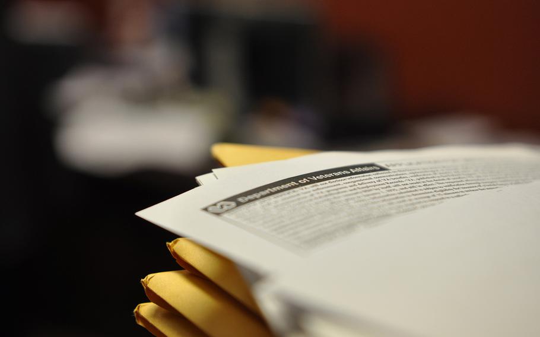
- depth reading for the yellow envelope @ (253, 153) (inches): 20.5
